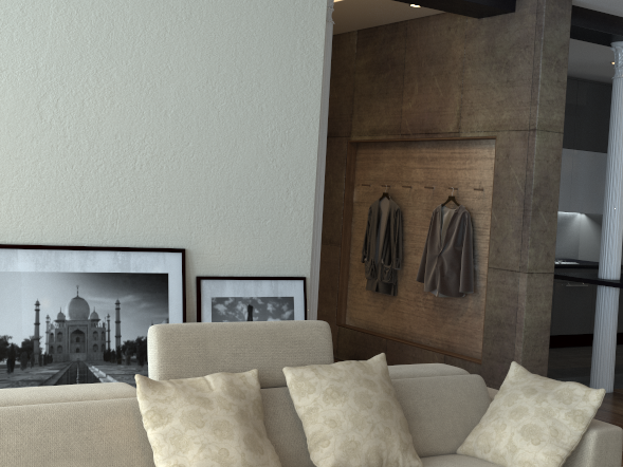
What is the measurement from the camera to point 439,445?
13.2 ft

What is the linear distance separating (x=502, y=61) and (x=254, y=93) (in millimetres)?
2320

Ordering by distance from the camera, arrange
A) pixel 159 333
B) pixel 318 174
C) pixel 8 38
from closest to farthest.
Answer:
pixel 159 333
pixel 8 38
pixel 318 174

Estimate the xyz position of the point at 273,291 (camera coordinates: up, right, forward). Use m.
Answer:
(-0.33, -0.22, 5.45)

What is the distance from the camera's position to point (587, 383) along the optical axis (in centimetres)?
805

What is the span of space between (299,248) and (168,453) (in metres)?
2.44

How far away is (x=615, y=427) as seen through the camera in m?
3.85

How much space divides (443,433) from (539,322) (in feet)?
9.21

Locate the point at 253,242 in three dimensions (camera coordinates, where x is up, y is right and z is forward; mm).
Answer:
(-51, -331, 5392)

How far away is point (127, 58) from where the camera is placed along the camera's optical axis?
16.2ft

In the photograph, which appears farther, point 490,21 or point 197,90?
point 490,21

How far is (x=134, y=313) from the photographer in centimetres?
497

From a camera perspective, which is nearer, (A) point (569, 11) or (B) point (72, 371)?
(B) point (72, 371)

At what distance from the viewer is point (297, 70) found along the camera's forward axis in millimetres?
5468

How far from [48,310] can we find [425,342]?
3.70m

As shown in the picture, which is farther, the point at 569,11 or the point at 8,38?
the point at 569,11

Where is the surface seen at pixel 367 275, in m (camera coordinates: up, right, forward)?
(-0.37, 0.49, 8.20)

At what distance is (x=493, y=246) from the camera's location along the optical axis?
683 centimetres

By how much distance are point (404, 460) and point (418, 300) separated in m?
4.05

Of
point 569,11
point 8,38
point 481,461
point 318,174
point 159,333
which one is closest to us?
point 159,333

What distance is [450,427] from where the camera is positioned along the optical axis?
407 cm

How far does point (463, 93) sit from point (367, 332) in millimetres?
2304

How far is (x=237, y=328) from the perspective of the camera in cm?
373
